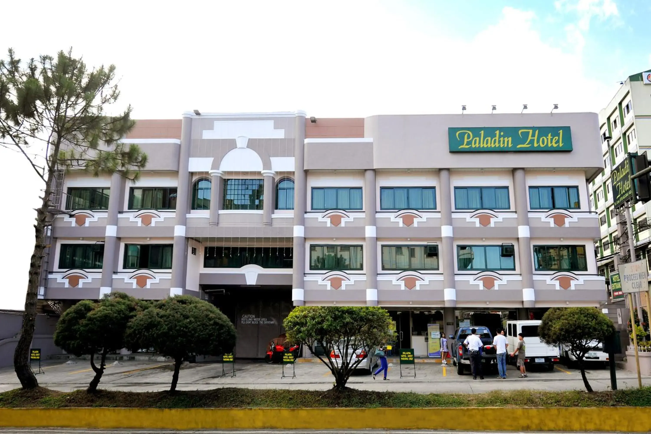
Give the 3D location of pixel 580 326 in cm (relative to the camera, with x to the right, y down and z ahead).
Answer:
(604, 261, 1234)

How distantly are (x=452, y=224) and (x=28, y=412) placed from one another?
20.4 m

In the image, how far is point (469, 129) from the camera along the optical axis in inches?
1072

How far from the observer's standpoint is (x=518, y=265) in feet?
87.8

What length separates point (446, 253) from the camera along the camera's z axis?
2644 centimetres

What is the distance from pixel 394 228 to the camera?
2716cm

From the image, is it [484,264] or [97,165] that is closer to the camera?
[97,165]

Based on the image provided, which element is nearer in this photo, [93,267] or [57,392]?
[57,392]

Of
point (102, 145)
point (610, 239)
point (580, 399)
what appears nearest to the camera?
point (580, 399)

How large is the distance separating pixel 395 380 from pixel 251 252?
40.8 ft

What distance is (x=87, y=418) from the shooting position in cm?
1229

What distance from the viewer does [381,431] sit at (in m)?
11.3

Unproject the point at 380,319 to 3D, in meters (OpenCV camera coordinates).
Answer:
(1.34, 2.48, 12.55)

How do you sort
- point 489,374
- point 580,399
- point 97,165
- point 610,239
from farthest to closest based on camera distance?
point 610,239, point 489,374, point 97,165, point 580,399

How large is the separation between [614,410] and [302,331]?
22.8ft

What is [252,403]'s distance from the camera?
12.5 metres

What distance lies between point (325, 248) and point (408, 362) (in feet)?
30.6

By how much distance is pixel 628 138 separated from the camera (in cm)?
4394

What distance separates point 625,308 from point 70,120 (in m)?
29.6

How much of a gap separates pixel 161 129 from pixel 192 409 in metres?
20.1

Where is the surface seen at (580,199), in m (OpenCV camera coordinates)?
(13.31, -0.91, 27.17)

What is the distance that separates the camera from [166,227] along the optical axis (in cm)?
2764

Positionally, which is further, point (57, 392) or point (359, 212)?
point (359, 212)
